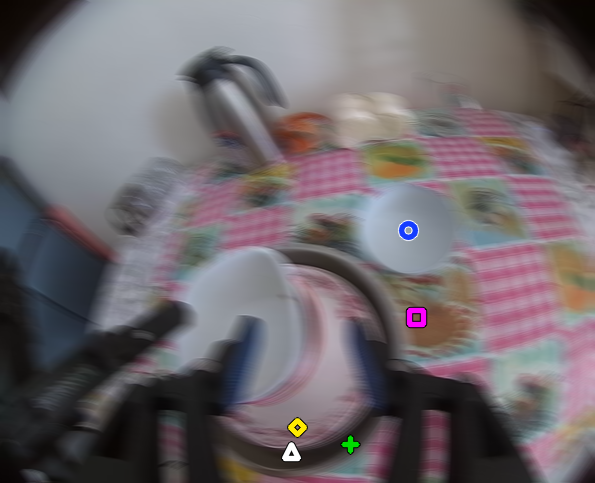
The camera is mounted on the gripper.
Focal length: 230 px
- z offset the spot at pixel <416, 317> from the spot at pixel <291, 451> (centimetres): 7
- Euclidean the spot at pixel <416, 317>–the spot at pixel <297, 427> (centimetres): 16
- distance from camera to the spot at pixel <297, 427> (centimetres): 17
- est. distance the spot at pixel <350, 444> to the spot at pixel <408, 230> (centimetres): 22
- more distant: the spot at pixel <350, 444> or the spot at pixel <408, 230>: spot at pixel <408, 230>
